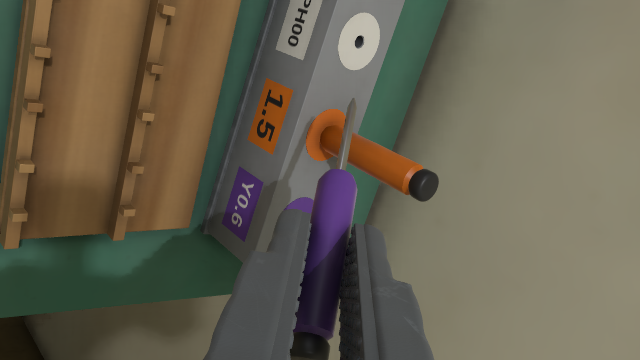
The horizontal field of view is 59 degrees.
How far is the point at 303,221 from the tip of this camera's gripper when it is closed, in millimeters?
19

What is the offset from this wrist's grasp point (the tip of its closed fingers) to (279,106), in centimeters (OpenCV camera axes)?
(-2.4, -6.4, 9.1)

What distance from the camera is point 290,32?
0.296m

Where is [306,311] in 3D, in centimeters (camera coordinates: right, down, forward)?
(-0.4, 4.4, 18.6)

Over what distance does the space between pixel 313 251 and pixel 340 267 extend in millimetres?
11

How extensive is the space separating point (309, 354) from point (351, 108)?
0.104 meters

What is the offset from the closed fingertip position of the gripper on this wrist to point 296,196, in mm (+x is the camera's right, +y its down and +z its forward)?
(-15, -16, 103)

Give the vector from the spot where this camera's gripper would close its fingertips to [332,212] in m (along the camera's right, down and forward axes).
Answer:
(0.002, -0.013, -0.002)

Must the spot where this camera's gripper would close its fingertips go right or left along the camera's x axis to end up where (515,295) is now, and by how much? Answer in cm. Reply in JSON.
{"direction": "right", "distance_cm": 12.7}

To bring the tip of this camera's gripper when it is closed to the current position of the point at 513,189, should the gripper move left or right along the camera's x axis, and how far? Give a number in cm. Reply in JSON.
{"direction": "right", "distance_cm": 12.7}

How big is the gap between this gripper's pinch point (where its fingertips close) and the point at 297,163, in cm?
10.0

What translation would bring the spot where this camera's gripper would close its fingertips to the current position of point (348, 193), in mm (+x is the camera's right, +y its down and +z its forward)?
(8, -20, 4)

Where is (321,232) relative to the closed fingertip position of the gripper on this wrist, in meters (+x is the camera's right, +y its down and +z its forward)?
(-0.002, -0.006, -0.006)

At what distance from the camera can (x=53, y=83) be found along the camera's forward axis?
245 mm

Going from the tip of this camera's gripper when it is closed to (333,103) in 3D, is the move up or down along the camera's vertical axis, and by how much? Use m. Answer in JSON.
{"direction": "up", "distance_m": 0.066}

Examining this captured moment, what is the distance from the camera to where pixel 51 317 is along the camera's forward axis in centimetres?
90.0

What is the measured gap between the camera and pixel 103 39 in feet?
0.826

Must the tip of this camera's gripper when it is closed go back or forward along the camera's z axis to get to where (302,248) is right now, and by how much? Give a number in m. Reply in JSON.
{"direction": "back", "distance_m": 0.038}

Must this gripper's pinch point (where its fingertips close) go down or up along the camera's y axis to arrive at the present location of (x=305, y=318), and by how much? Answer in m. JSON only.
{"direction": "down", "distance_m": 0.021}
